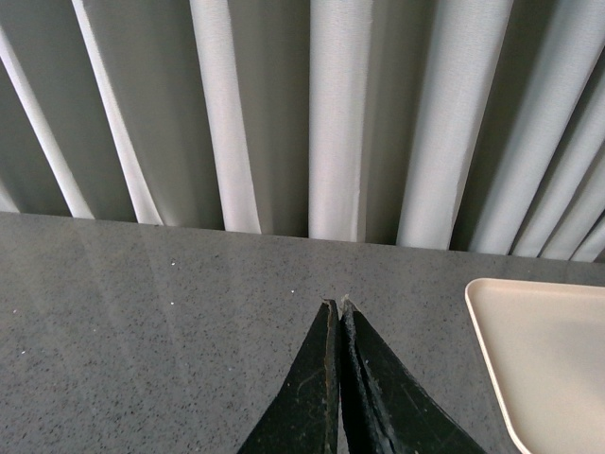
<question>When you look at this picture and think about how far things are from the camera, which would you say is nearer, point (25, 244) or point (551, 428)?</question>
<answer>point (551, 428)</answer>
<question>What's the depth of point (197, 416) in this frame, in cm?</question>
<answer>32.6</answer>
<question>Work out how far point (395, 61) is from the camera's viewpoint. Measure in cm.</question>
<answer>41.1</answer>
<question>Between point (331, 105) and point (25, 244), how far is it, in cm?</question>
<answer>47.9</answer>
